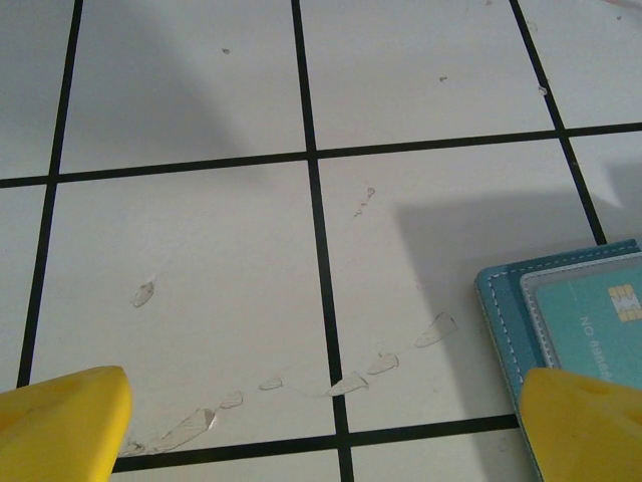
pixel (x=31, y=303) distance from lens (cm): 13.4
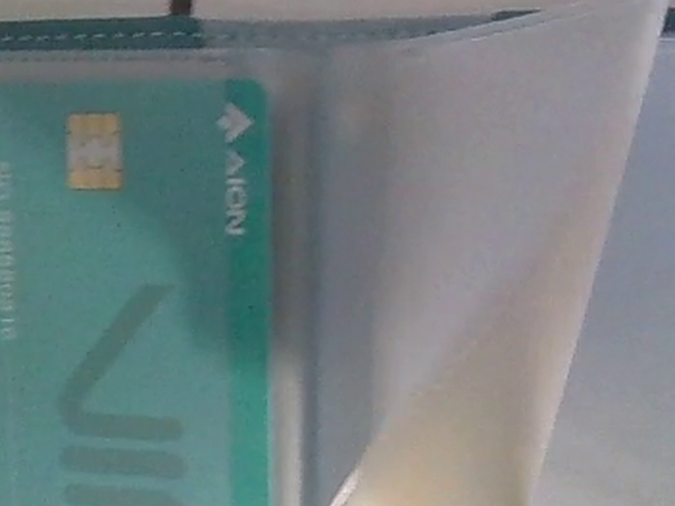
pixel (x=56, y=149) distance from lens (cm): 12.1
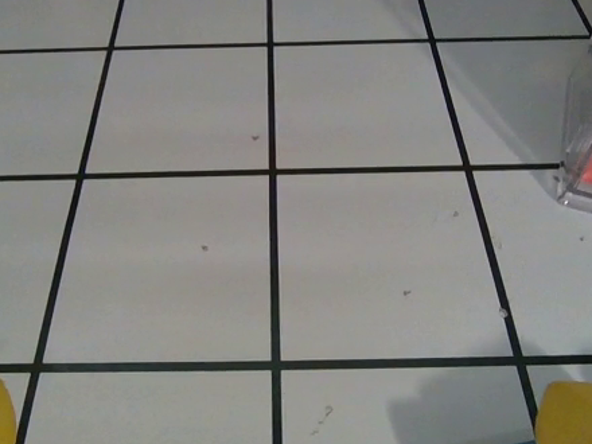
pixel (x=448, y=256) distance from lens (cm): 24.9
